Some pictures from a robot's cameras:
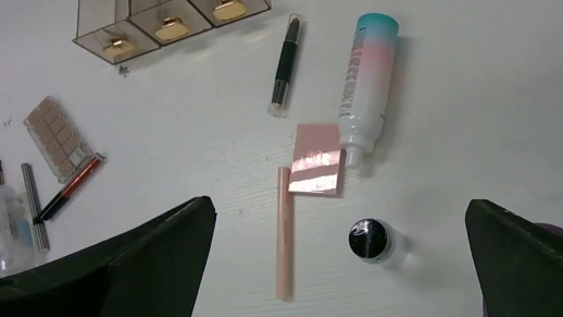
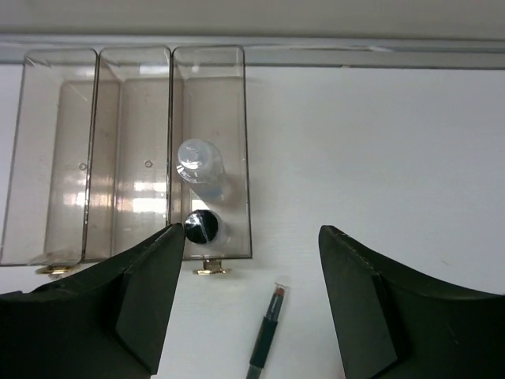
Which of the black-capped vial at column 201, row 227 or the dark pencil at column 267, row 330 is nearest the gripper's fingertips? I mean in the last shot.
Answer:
the black-capped vial
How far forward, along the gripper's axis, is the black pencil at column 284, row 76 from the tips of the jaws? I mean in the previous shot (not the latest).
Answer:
~11.3 in
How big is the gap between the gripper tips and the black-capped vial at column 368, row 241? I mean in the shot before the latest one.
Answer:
~6.8 in
